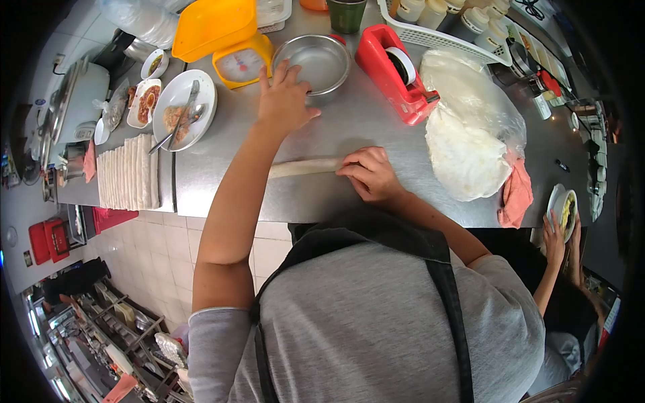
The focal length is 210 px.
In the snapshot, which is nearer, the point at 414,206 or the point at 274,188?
the point at 414,206

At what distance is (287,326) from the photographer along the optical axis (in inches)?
6.88

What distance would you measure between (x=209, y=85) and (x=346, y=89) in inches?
12.56

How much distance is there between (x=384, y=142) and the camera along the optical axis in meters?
0.391

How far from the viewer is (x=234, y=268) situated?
25.7cm

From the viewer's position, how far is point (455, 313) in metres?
0.134

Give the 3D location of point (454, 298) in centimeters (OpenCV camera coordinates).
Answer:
(12.8, 8.2, 14.7)

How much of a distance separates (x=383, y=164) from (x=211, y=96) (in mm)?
410

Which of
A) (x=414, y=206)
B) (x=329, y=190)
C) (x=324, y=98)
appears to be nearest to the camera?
(x=414, y=206)

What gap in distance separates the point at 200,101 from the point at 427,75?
51.4 centimetres

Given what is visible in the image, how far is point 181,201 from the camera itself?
0.447 meters

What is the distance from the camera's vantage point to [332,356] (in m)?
0.143

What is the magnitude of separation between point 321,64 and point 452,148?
0.330 m

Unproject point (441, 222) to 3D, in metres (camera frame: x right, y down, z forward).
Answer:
(0.227, 0.023, 0.328)

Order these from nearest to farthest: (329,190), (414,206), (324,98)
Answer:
(414,206) < (324,98) < (329,190)

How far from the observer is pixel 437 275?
0.557 feet

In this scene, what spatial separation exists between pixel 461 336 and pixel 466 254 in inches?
8.76

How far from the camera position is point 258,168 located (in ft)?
0.868

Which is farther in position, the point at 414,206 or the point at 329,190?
the point at 329,190

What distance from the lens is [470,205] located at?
15.12 inches

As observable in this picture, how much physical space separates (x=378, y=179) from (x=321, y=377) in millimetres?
290

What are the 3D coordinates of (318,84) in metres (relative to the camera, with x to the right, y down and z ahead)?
(0.005, -0.253, 0.363)
